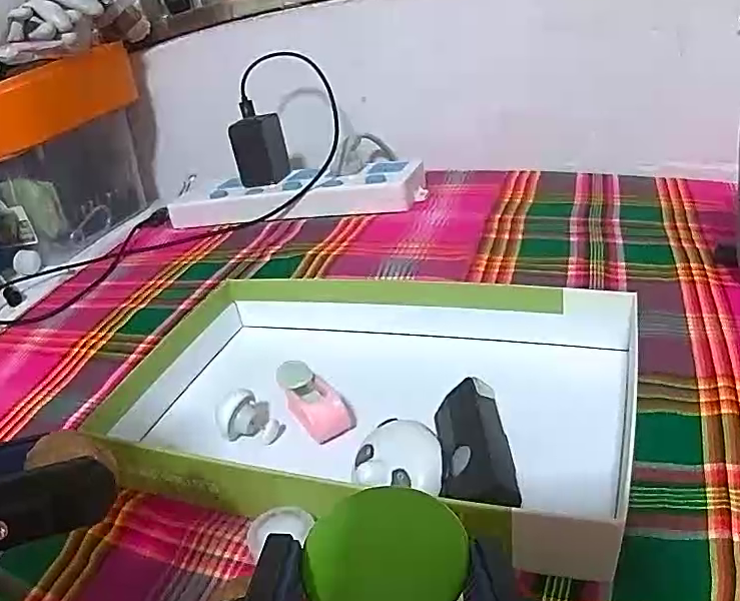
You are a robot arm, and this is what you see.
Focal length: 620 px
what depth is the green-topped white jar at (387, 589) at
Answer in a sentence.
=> From the viewpoint of this photo, the green-topped white jar at (387, 589) is 105 mm away.
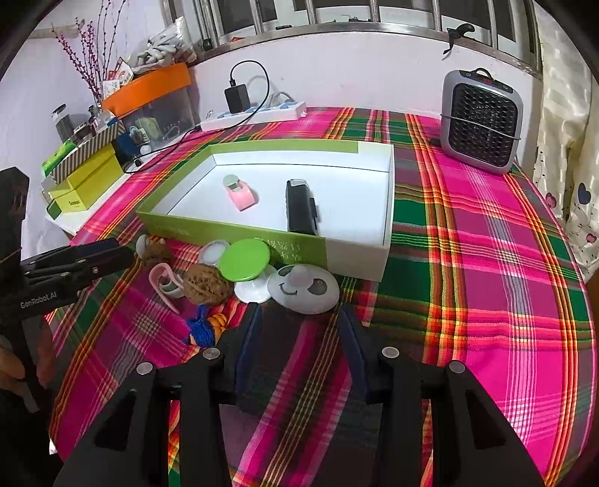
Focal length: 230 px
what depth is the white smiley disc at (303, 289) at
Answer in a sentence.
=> From the viewpoint of this photo, the white smiley disc at (303, 289) is 129 mm away.
